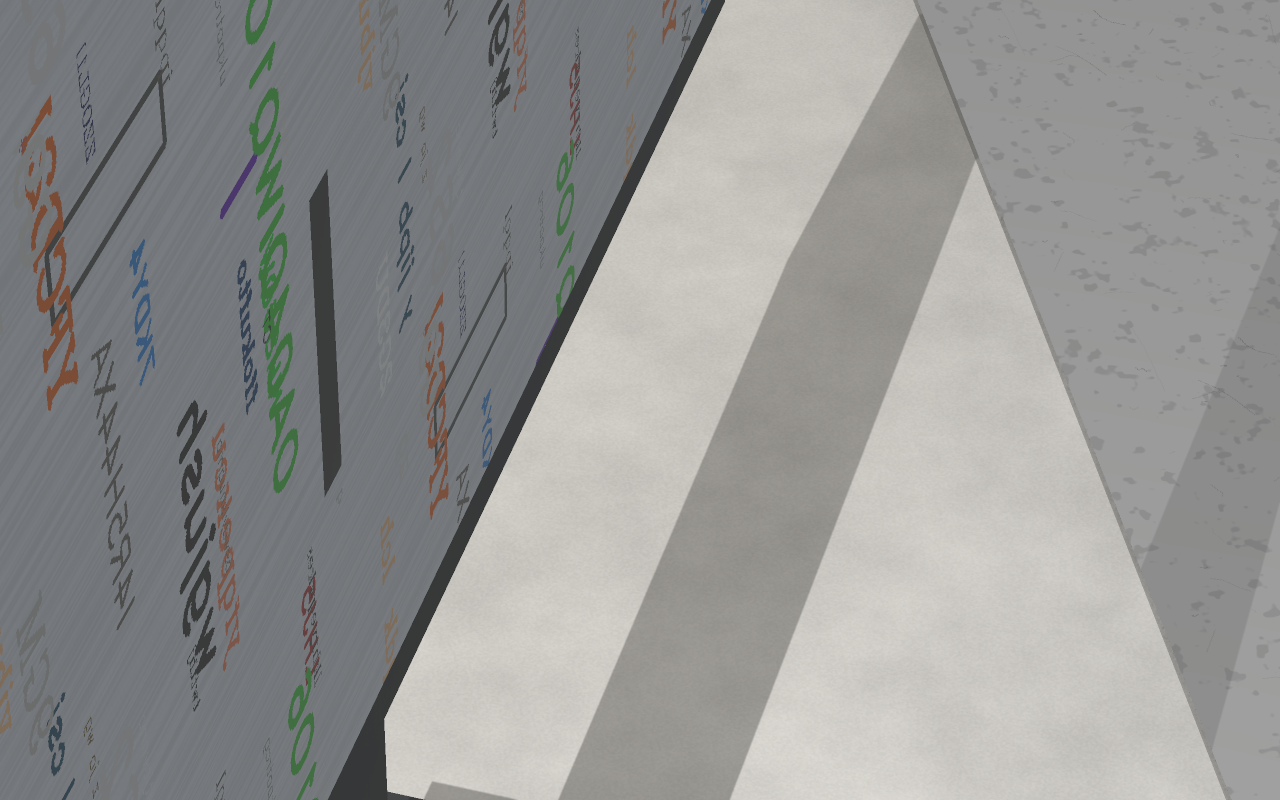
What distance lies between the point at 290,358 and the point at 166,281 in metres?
0.076

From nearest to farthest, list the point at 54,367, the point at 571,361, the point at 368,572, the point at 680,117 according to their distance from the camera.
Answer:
the point at 54,367
the point at 368,572
the point at 571,361
the point at 680,117

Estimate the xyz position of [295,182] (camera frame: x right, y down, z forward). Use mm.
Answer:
(-59, -37, 763)

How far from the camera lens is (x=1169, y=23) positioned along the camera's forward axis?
7.723 feet

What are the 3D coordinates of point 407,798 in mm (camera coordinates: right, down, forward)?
(-55, 95, 1065)

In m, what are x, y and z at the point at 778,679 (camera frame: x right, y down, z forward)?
(0.034, 0.069, 1.111)

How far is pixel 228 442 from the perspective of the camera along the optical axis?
0.754 metres

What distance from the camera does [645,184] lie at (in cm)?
126.2

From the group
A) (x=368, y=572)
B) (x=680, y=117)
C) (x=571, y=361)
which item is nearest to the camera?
(x=368, y=572)

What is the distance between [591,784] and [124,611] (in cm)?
37.8

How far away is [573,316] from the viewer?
986 millimetres

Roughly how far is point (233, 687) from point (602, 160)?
232 millimetres

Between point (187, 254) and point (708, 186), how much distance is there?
557 mm

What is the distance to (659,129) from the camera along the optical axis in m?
1.035

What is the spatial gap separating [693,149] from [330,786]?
0.445 meters

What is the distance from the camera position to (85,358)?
67.5 cm

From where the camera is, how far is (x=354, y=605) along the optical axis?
85.2 centimetres

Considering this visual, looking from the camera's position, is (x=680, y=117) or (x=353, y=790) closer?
(x=353, y=790)

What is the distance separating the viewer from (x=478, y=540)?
1149mm

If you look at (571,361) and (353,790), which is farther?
(571,361)

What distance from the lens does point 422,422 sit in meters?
0.875

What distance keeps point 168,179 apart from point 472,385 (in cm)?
21.7

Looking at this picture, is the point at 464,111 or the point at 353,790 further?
the point at 353,790
